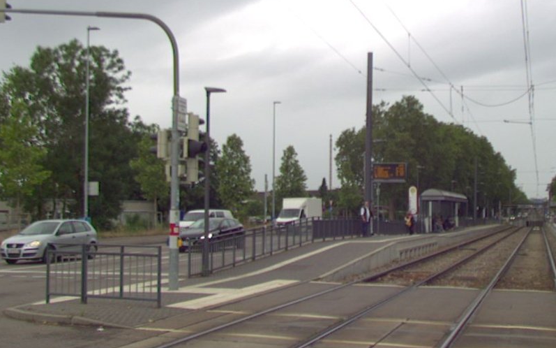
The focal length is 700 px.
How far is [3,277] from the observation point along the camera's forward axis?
18.9m

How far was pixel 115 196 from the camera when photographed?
63.5 metres

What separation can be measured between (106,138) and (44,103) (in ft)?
22.0

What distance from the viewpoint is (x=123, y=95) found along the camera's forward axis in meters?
61.6

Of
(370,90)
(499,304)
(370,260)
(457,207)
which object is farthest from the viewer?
(457,207)

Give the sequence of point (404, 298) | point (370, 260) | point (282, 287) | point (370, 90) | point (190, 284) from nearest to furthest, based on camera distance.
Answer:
point (404, 298)
point (282, 287)
point (190, 284)
point (370, 260)
point (370, 90)

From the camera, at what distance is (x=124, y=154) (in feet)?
211

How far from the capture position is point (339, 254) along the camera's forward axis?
22.4 metres

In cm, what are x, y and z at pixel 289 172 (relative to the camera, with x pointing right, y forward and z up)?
(133, 7358, 9)

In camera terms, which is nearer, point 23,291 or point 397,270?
point 23,291

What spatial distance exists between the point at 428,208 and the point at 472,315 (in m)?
41.7

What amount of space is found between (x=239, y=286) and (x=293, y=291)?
4.78 ft

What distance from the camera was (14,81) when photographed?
61450mm

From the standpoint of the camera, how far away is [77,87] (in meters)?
60.5

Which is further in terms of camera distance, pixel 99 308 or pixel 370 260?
pixel 370 260

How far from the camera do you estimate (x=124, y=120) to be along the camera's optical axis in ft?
213

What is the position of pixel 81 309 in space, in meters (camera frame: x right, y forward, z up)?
(-3.05, 11.06, -2.06)

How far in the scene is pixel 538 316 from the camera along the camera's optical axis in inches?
410

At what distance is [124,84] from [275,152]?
15390 mm

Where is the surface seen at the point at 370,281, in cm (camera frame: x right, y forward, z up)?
(235, 1745, -264)

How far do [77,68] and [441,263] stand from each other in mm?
45224

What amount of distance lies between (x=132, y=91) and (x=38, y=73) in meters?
8.39

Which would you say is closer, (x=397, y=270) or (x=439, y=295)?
(x=439, y=295)
